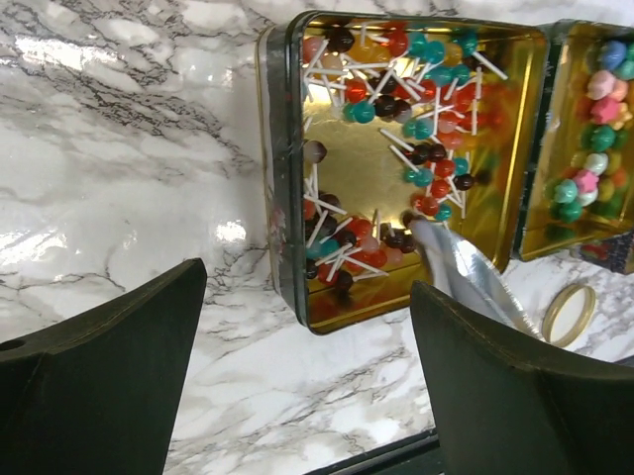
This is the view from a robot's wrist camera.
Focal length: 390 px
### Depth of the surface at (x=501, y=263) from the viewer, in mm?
295 millimetres

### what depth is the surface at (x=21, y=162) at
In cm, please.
18.0 centimetres

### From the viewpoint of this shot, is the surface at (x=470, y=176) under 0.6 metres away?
yep

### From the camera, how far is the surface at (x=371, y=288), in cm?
27.9 centimetres

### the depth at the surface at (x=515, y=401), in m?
0.068 metres

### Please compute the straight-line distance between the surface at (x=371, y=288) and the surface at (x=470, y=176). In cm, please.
11.6 centimetres

